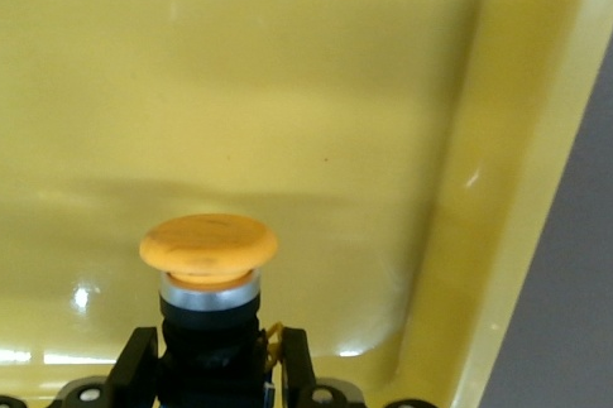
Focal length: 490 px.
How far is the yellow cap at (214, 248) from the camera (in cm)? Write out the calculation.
True size ≈ 3.7 cm
Endpoints: (145, 261), (274, 237)
Size in pixels = √((274 − 145)² + (261 − 237)²) = 131 px
Depth = focal length × true size / size in pixels = 490 × 3.7 / 131 = 13.8 cm
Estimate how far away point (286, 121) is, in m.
0.167
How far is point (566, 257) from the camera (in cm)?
19.7
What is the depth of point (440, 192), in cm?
18.1
